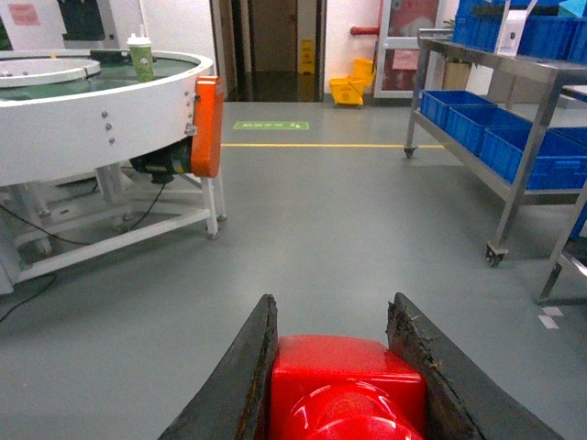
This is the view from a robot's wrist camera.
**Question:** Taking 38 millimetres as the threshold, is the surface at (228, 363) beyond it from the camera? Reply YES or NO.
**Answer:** YES

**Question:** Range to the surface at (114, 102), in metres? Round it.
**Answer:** I'd say 1.24 metres.

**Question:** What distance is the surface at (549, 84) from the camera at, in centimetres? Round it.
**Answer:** 137 centimetres, roughly.

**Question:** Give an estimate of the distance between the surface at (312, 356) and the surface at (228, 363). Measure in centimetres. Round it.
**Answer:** 2 centimetres or so.

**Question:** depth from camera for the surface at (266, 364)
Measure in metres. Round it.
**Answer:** Close to 0.07 metres.

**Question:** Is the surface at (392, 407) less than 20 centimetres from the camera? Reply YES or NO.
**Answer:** YES

